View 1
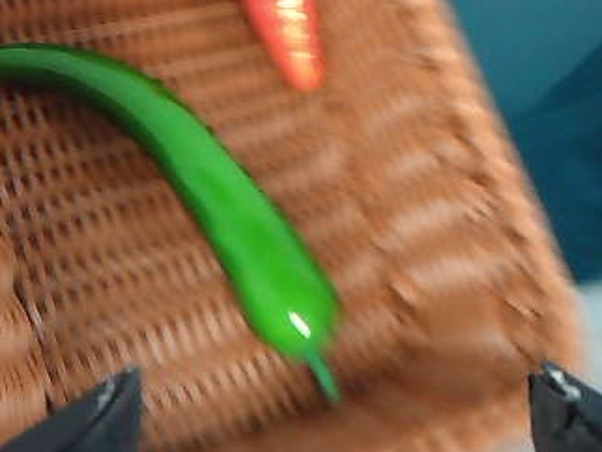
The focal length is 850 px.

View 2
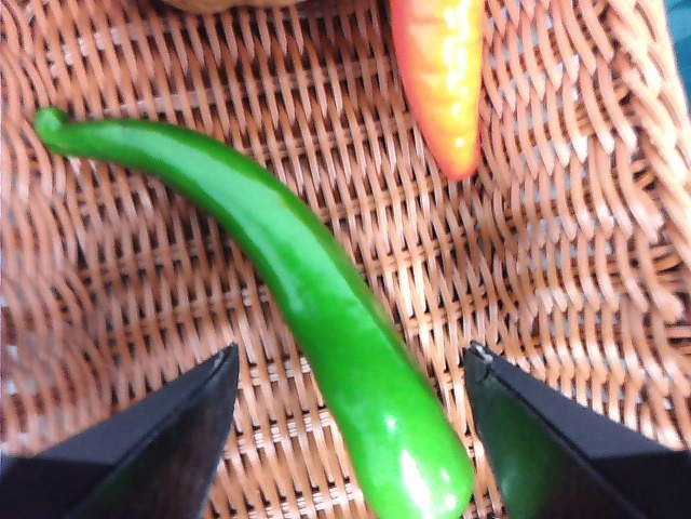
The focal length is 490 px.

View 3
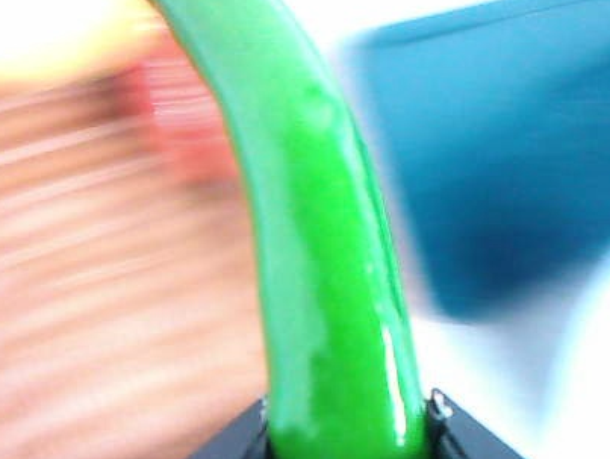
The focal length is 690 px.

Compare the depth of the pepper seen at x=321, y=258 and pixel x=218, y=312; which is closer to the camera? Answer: pepper seen at x=321, y=258
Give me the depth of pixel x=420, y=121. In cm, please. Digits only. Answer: 36.2
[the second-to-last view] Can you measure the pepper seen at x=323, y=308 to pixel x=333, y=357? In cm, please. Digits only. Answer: 1.3
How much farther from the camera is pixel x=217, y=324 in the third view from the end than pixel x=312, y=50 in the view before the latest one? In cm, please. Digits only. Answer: 14.1
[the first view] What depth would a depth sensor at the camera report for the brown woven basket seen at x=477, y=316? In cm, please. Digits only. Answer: 28.9
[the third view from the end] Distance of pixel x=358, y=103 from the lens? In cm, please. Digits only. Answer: 32.2
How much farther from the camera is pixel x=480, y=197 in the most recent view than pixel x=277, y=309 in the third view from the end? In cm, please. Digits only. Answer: 7.9
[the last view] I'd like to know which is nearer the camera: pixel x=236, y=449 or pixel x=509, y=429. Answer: pixel x=236, y=449
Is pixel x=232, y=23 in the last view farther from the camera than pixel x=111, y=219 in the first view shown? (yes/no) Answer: no
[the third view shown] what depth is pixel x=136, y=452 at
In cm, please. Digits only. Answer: 30.0
